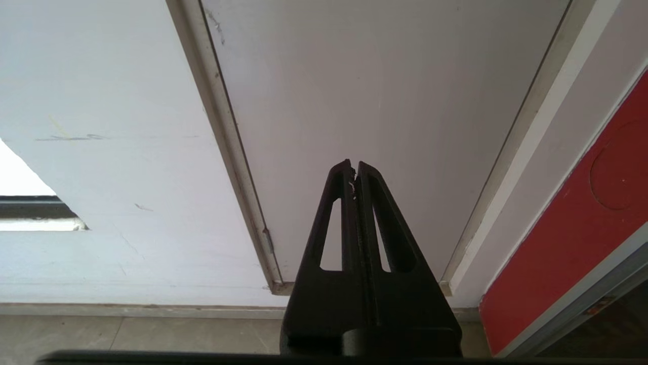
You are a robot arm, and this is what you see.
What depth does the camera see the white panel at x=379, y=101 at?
approx. 0.56 m
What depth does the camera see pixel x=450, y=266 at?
approx. 0.96 m
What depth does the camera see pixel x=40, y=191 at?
approx. 0.83 m
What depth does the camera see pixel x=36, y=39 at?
approx. 0.47 m
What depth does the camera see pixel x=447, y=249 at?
approx. 0.89 m
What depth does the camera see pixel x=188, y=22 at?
approx. 0.47 m
